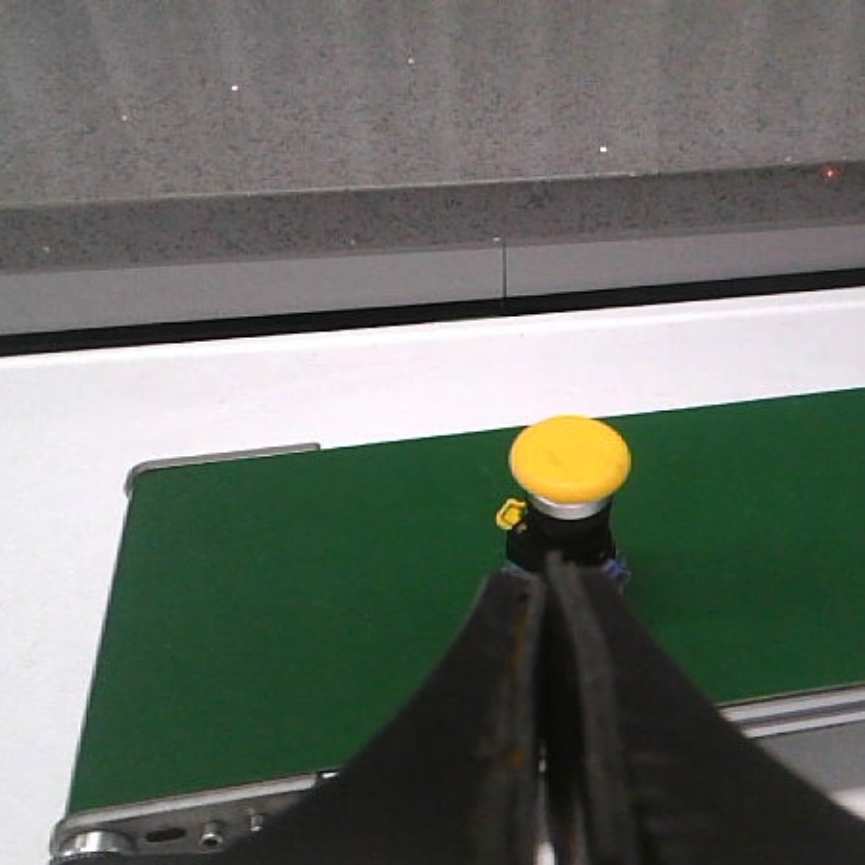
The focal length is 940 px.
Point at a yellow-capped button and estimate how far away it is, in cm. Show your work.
Pixel: (570, 459)
Opposite edges: (511, 459), (630, 459)
Size in the image = 630 - 511 = 119 px
Real size ≈ 3.9 cm
Depth = focal length · real size / size in the image = 940 · 3.9 / 119 = 30.8 cm
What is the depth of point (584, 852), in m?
0.084
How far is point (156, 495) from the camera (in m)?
0.385
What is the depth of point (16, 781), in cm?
36.4
